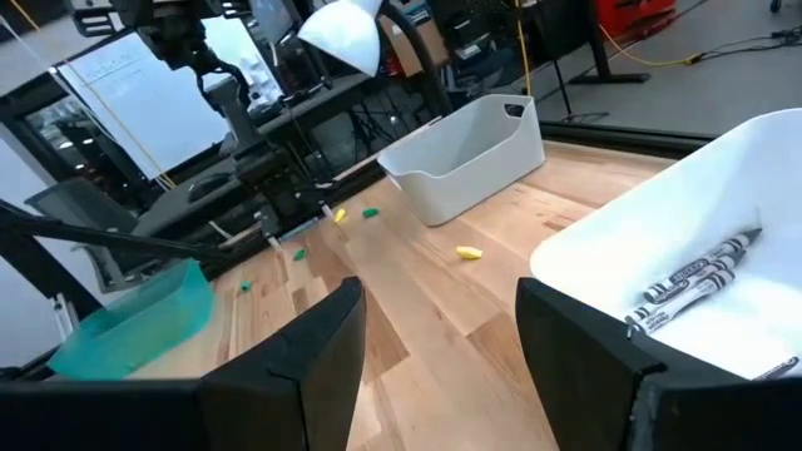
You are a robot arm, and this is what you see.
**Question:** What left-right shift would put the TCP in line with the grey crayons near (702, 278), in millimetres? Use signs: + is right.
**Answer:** 176

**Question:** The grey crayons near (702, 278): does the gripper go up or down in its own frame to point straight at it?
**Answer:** down

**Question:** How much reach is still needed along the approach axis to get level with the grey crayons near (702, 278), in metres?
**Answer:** 0.133

